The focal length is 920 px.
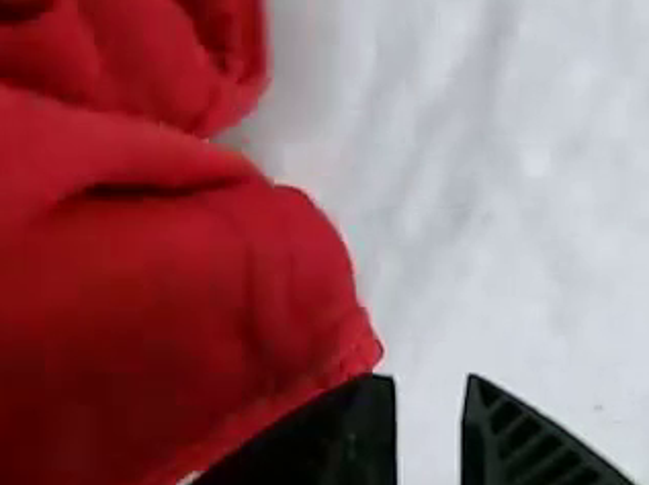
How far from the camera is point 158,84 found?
106 millimetres

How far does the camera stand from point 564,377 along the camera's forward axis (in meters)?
0.17

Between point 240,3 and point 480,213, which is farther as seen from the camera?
point 480,213

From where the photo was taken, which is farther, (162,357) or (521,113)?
(521,113)

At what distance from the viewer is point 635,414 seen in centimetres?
18.0

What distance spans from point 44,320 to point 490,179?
7.5 centimetres

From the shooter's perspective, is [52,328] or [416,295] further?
[416,295]

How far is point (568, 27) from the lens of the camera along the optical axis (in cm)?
12.9

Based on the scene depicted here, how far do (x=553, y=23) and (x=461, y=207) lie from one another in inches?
1.34

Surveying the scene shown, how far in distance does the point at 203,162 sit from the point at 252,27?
2.2cm

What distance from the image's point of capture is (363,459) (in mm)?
118

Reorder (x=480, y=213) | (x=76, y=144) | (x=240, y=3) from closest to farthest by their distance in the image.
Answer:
(x=76, y=144), (x=240, y=3), (x=480, y=213)

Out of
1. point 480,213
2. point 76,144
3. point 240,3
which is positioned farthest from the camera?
point 480,213

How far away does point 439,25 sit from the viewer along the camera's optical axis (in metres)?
0.13

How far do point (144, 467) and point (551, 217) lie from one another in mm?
77

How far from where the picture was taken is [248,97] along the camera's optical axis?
0.398 feet

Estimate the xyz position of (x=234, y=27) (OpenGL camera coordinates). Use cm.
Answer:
(-1.1, 2.7, -12.0)

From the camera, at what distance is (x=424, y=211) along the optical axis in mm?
150

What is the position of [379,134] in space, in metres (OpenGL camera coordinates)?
(0.008, 0.017, -0.141)

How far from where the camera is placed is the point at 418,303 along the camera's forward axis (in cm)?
16.3

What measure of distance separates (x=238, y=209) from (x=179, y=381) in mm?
22

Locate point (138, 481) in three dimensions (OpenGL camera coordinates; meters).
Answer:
(-0.022, -0.028, -0.111)
